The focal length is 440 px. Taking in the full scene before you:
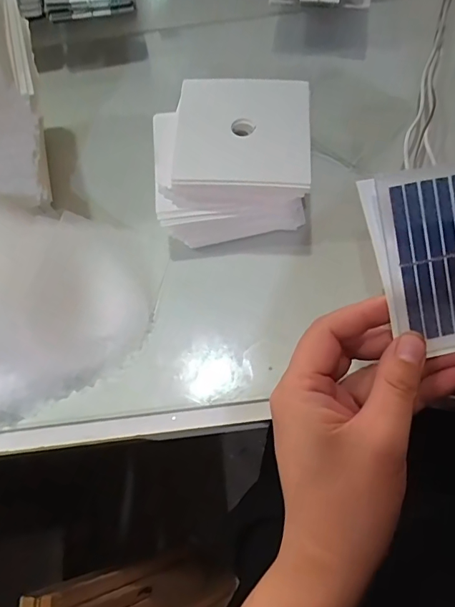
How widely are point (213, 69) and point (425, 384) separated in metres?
0.393

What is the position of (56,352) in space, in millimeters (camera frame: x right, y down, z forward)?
(-121, 35, 314)

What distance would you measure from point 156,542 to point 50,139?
34.53 inches

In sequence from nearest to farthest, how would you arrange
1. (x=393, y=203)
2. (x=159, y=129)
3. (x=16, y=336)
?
(x=393, y=203), (x=16, y=336), (x=159, y=129)

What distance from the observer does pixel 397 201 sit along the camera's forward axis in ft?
0.715

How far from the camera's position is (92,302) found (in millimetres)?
327

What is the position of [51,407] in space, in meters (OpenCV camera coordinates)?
(-0.127, 0.075, 0.320)

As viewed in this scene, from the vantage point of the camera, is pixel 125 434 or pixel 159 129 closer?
pixel 125 434

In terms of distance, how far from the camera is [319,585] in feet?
0.641

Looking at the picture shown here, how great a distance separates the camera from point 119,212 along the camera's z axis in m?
0.383

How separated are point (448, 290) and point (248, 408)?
6.13 inches

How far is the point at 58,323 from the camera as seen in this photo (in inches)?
12.49

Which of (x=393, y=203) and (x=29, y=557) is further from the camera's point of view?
(x=29, y=557)

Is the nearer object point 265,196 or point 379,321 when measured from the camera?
point 379,321

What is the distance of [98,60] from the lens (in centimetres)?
46.3

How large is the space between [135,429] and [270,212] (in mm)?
185

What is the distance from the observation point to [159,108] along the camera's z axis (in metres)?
0.470

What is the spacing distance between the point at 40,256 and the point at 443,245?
26.1 centimetres

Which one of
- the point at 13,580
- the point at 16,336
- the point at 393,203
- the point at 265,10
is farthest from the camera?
the point at 13,580

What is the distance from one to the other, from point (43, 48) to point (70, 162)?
0.515 feet

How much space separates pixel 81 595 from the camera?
593 mm

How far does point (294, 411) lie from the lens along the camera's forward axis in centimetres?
21.2

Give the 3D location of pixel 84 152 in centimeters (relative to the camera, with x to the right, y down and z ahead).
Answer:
(-13.2, -14.0, 41.1)
